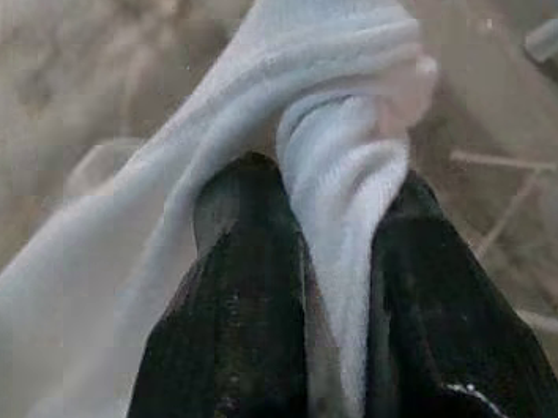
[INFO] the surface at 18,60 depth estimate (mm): 910
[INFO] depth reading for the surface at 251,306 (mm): 60
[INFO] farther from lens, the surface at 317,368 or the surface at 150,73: surface at 150,73
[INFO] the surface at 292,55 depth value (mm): 82
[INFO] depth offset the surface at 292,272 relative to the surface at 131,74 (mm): -932
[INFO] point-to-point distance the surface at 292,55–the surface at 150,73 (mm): 976
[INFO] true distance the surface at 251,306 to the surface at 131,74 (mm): 989
